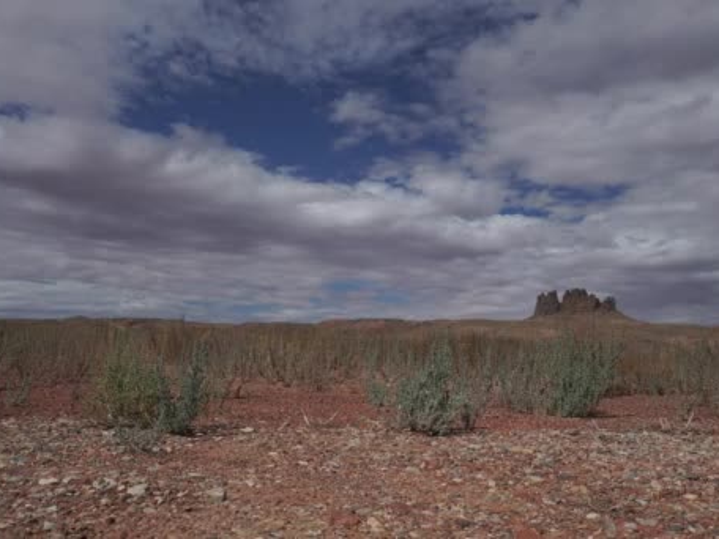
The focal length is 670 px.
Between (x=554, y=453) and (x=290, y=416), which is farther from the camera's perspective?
(x=290, y=416)

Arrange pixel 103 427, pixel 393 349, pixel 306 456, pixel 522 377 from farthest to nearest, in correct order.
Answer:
pixel 393 349
pixel 522 377
pixel 103 427
pixel 306 456

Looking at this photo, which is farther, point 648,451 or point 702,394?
point 702,394

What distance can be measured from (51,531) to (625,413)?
972 centimetres

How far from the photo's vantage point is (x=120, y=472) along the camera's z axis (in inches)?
215

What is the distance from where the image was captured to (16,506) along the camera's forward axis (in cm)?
459

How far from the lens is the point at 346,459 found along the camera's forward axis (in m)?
6.12

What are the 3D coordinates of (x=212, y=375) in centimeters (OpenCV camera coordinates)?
(-248, 180, 1140)

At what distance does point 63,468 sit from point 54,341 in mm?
11669

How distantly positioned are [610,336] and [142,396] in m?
13.2

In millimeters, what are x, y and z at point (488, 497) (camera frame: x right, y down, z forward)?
(943, 1672, 4877)

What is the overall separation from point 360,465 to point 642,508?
2.36m

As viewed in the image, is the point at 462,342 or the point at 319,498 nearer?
the point at 319,498

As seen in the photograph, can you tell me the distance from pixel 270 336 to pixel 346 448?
12595 millimetres

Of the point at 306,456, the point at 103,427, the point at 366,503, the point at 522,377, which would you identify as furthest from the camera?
the point at 522,377

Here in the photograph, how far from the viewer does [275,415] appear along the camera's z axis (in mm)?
9567

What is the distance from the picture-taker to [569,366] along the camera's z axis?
11347 mm

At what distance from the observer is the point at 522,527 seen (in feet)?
14.0

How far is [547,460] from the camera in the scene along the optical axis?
5.90m

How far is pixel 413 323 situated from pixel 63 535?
1796 inches

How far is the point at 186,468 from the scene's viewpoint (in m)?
5.72

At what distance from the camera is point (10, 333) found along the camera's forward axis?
783 inches

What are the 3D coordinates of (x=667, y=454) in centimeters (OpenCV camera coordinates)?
(292, 175, 623)
